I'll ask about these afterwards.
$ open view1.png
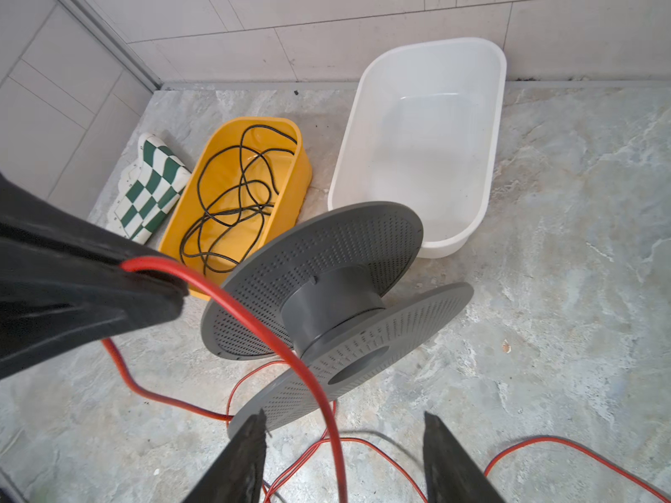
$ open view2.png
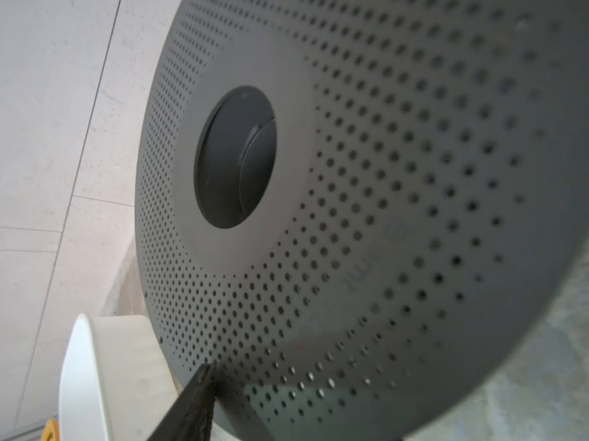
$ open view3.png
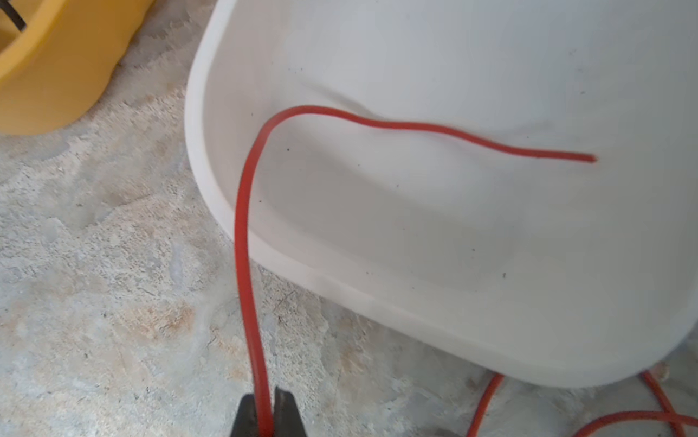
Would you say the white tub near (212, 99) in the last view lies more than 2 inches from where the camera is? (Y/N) Y
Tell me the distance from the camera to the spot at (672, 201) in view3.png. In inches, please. 5.8 inches
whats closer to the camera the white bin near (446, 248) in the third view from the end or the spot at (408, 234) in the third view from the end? The spot at (408, 234) in the third view from the end
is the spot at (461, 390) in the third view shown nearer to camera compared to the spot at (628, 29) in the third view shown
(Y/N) Y
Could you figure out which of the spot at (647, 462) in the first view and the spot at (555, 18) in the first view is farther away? The spot at (555, 18) in the first view
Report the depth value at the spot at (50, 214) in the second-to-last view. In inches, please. 11.2 inches
